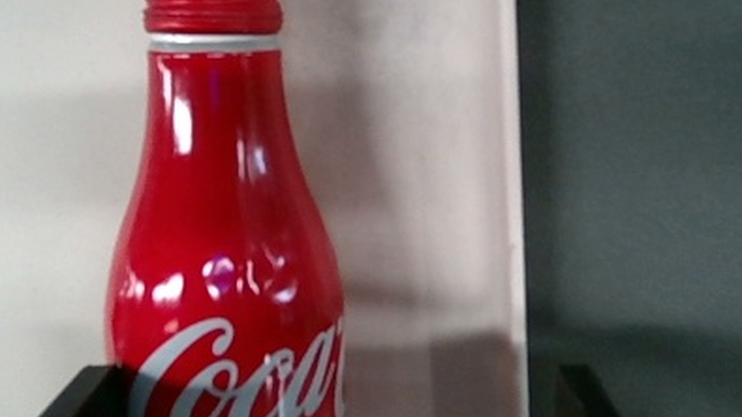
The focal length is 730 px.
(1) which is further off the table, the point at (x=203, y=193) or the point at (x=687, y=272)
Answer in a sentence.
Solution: It's the point at (x=203, y=193).
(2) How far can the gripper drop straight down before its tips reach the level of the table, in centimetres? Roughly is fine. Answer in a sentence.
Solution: The tips are 3 centimetres up.
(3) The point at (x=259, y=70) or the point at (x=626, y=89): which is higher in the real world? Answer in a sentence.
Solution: It's the point at (x=259, y=70).
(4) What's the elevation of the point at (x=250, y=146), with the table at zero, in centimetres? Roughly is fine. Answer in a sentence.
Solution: It's 4 centimetres up.
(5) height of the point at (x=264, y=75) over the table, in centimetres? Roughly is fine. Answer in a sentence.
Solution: Its height is 4 centimetres.
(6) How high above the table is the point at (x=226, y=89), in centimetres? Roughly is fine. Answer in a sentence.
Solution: It's 4 centimetres up.
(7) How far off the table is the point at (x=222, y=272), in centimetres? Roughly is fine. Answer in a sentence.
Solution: It's 5 centimetres up.
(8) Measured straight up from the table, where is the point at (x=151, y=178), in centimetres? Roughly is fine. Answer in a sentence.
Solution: It's 5 centimetres up.
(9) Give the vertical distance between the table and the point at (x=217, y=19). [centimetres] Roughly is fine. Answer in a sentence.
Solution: It's 4 centimetres up.
